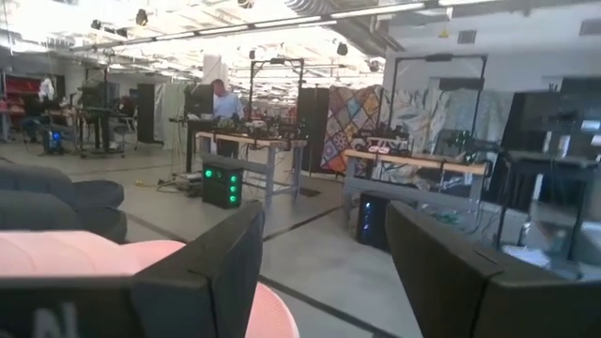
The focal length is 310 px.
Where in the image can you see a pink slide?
[103, 263]

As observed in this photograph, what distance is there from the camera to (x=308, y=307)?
1.872 metres

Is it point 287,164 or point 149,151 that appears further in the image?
point 149,151

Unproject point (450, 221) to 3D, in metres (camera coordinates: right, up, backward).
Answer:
(1.427, -0.505, -2.865)

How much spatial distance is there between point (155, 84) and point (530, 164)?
4.967 meters

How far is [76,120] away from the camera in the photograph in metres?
4.666

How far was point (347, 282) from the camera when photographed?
2.199 metres

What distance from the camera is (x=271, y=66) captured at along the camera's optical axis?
4.479 meters

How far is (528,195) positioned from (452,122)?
0.976m

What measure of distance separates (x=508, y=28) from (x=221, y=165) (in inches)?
156.76

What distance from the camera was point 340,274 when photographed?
2.296 metres

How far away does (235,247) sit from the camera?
0.069 metres

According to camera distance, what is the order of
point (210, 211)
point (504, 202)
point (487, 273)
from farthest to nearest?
point (210, 211) > point (504, 202) > point (487, 273)

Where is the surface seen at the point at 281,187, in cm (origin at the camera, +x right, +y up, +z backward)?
(-21.8, -25.3, -389.6)

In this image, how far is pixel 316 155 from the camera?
17.294ft

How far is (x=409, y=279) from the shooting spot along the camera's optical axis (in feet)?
0.295

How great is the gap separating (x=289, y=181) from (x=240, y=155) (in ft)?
2.492

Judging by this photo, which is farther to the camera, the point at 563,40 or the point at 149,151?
the point at 149,151
